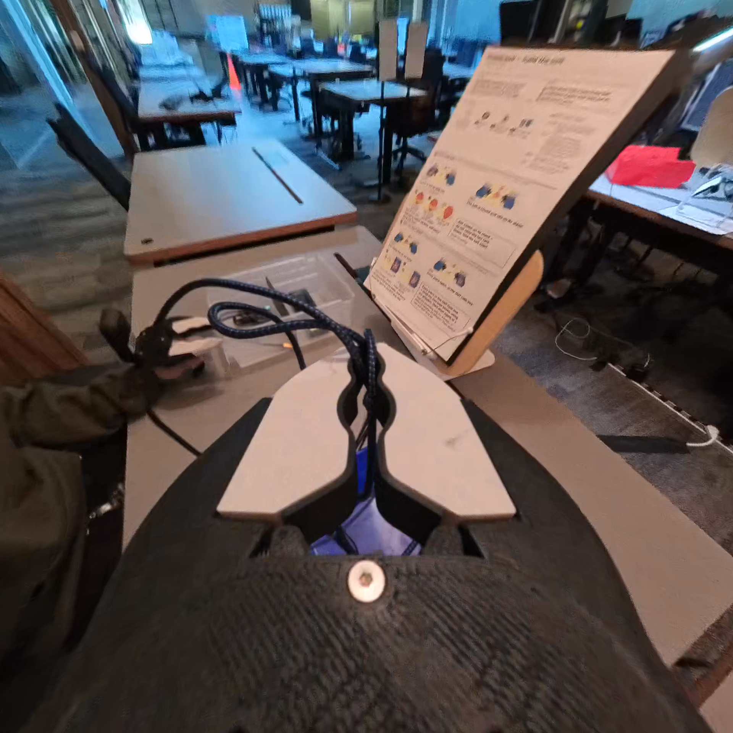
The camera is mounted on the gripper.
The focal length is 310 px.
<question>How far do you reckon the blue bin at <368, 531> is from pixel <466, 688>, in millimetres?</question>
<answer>About 451 millimetres.</answer>
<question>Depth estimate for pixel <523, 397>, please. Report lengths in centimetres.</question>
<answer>Approximately 61.2 centimetres.</answer>
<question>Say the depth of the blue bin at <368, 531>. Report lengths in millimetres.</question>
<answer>It's about 445 millimetres away.</answer>
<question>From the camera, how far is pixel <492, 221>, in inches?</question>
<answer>About 18.5 inches.</answer>
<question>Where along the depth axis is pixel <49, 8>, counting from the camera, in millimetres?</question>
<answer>I'd say 4020 millimetres.</answer>
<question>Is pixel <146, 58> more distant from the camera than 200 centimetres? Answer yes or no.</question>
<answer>yes</answer>
